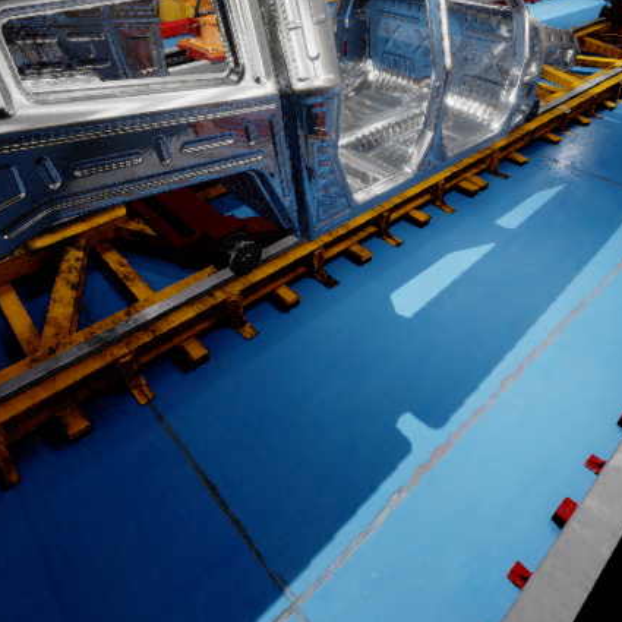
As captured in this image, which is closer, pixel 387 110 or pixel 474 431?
pixel 474 431

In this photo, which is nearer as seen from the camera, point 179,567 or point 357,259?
point 179,567

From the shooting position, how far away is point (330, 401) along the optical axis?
7.96 feet

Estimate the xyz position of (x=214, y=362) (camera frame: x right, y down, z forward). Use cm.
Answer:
(-53, 26, 257)

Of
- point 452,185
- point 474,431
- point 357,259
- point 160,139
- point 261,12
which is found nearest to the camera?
point 160,139

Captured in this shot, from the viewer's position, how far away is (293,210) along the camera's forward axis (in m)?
2.27

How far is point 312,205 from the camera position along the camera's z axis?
7.67 ft

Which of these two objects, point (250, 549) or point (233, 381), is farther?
point (233, 381)

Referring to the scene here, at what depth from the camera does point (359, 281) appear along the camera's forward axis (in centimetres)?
305

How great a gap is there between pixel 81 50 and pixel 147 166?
1.82 m

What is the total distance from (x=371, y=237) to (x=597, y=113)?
11.8ft

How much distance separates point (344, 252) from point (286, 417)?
1.34m

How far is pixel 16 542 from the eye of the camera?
6.35ft

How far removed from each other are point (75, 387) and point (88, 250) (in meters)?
1.11

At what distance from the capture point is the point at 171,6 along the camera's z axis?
7485 millimetres

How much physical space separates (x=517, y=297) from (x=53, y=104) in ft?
8.86

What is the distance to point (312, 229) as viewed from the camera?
245 centimetres

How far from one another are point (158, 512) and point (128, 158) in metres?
1.44

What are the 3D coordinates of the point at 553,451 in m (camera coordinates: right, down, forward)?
(1.10, 0.62, 2.29)

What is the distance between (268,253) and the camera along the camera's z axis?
282 centimetres

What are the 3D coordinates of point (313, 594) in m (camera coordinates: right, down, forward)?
(0.00, 1.02, 1.86)

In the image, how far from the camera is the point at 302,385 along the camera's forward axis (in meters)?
2.49

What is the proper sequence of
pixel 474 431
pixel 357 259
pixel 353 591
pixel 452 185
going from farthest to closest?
pixel 452 185, pixel 357 259, pixel 474 431, pixel 353 591
